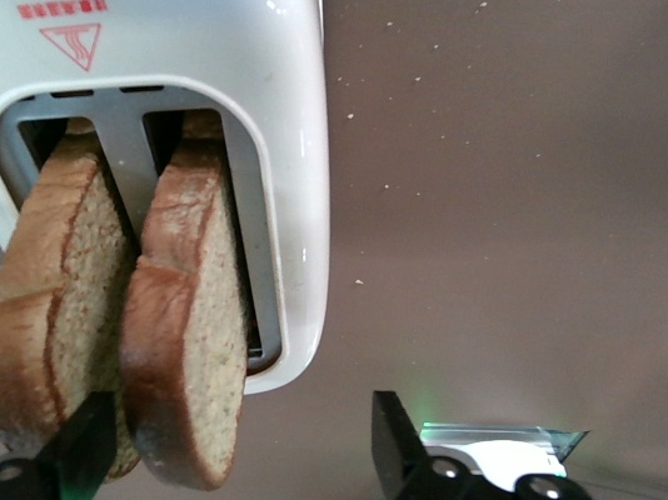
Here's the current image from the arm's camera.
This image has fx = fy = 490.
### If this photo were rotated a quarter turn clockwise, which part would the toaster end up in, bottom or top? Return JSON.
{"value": "top"}

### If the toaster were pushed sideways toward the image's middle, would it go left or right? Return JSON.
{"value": "right"}

